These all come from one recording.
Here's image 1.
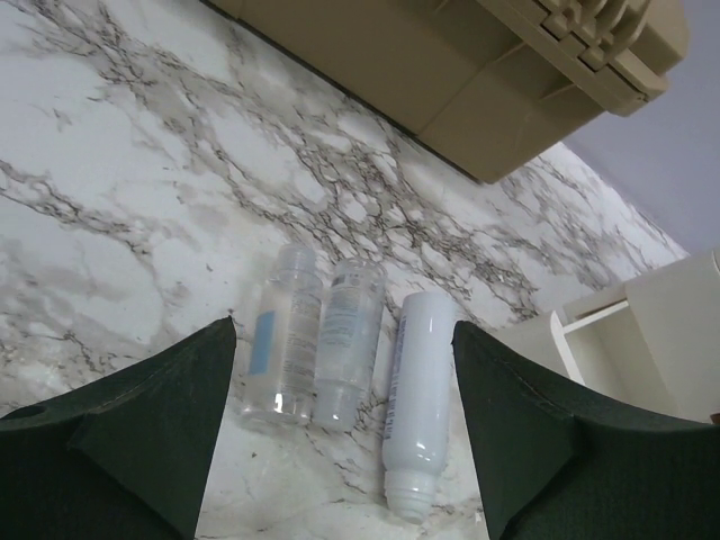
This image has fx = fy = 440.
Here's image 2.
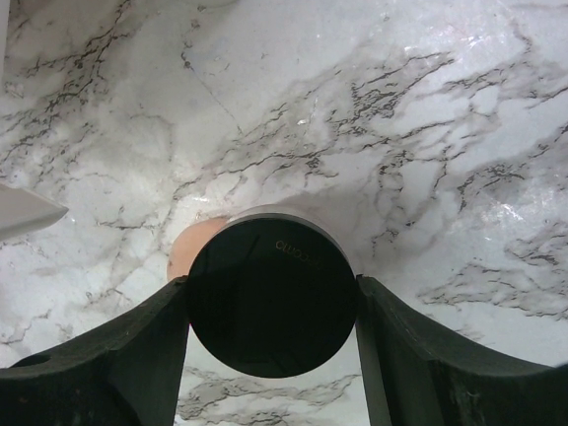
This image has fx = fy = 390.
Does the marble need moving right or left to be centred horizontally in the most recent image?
Left.
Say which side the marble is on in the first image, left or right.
Left.
